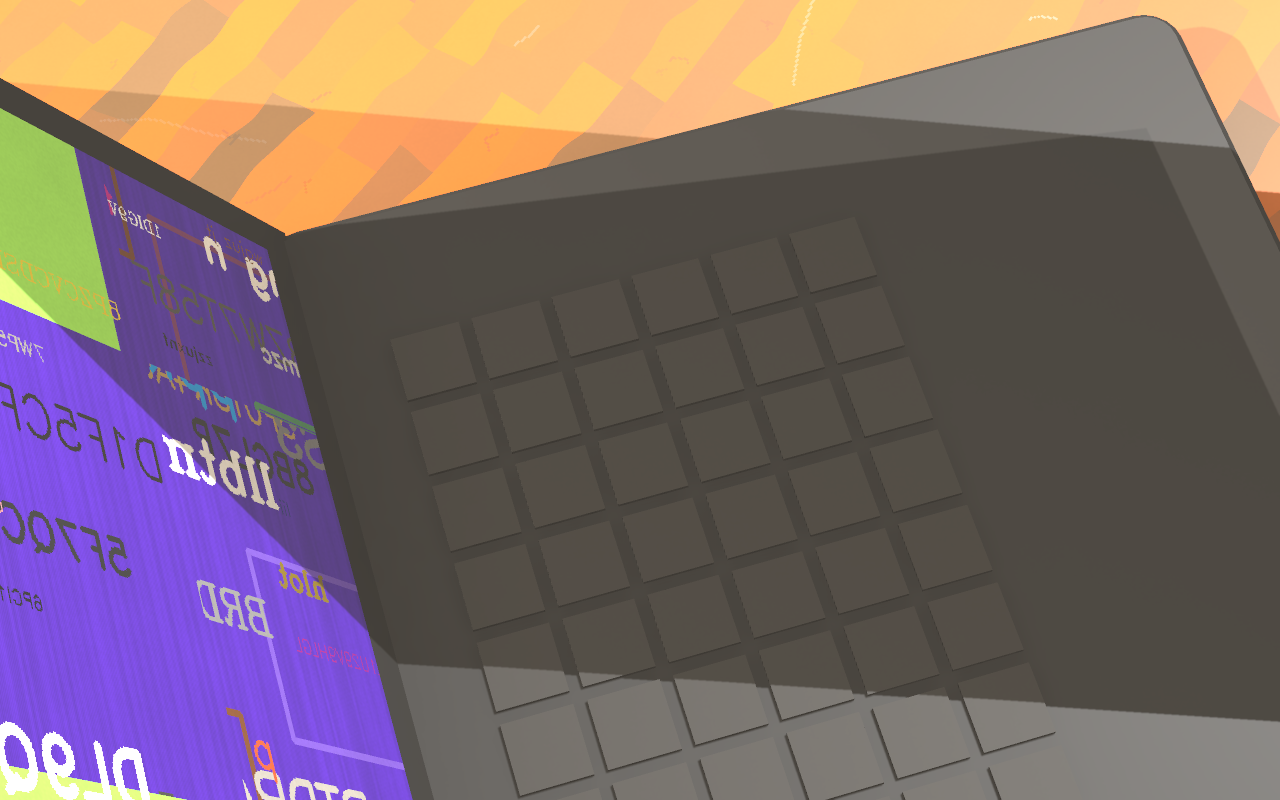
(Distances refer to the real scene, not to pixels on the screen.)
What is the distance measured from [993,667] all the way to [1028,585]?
0.068 feet

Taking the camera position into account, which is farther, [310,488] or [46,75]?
[46,75]

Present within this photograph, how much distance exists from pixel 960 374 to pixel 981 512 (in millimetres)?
34

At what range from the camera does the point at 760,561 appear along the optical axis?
1.696ft

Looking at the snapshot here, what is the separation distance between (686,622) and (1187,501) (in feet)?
0.373

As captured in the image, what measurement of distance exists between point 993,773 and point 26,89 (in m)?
0.287

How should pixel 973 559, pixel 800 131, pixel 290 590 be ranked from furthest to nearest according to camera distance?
pixel 800 131 → pixel 973 559 → pixel 290 590

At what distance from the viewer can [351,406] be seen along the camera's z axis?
53.4 cm

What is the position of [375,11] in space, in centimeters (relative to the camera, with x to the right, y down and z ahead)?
(-6.6, -9.7, 59.5)

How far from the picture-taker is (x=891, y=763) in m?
0.497

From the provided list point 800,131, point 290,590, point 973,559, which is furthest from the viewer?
point 800,131

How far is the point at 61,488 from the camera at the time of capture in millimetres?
426

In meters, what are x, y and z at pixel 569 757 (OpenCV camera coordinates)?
(-0.015, 0.074, 0.497)

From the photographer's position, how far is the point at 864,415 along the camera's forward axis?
0.531 m

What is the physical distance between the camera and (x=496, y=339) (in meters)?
0.540

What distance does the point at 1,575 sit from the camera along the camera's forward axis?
1.307ft

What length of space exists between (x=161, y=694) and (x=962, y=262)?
21.9cm

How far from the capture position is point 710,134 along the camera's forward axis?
56.4 centimetres

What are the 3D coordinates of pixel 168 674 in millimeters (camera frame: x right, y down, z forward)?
(-85, 49, 428)

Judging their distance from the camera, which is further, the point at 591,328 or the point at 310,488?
the point at 591,328

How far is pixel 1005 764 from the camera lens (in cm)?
49.5

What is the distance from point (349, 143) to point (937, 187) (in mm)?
142

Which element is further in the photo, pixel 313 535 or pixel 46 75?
pixel 46 75
